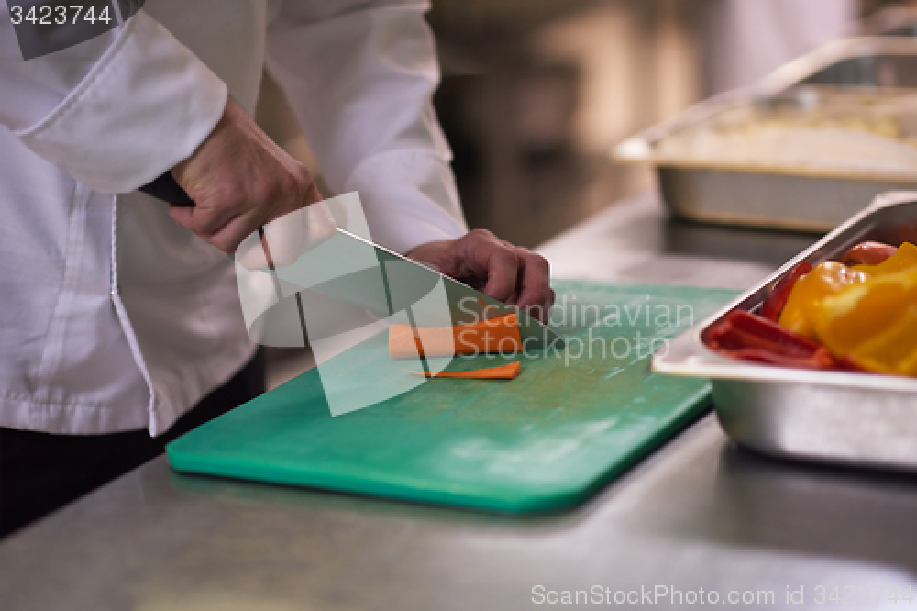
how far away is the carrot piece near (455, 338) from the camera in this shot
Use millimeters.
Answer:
1141
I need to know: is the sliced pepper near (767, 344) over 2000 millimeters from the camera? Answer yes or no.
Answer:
No
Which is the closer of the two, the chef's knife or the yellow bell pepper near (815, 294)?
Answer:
yellow bell pepper
